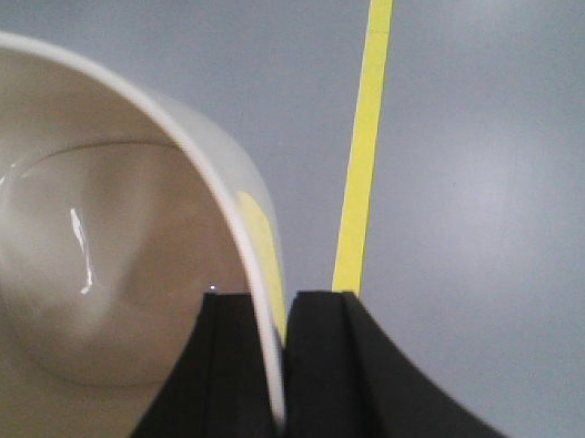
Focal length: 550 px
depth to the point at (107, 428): 7.6 inches
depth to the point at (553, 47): 52.3 inches
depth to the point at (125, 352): 7.8 inches
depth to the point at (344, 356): 3.8 inches
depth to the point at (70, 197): 7.6 inches
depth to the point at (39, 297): 7.6 inches
